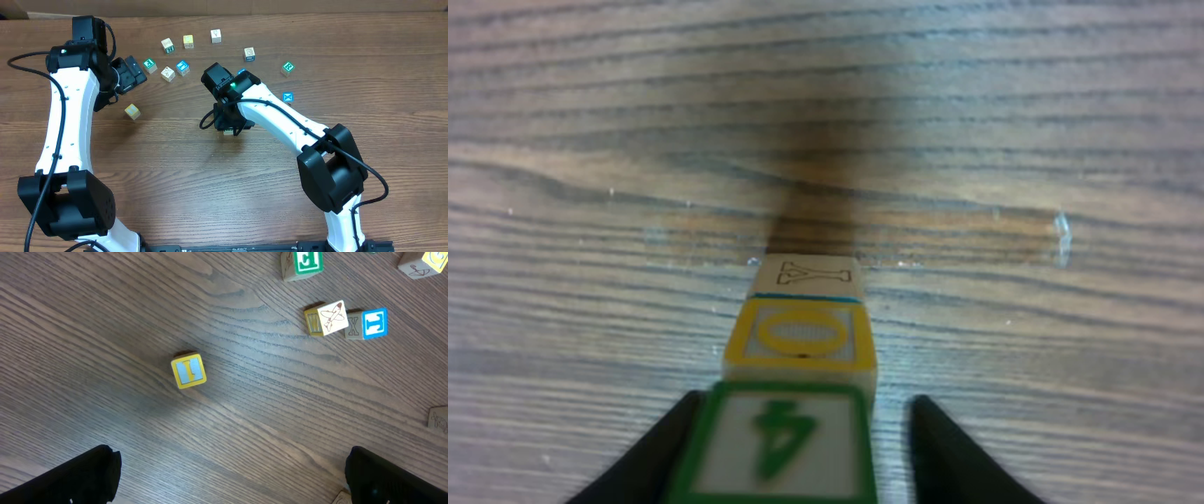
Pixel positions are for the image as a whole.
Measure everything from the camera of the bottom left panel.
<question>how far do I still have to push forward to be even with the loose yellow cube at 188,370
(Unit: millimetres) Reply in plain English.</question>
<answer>Counting only the direction the gripper points, the loose yellow cube at 188,370 is ahead of the jaw tips by 135 millimetres.</answer>
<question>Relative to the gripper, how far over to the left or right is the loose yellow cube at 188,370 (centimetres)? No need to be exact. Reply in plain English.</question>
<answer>The TCP must translate sideways to align with the loose yellow cube at 188,370, by 4 centimetres to the left.</answer>
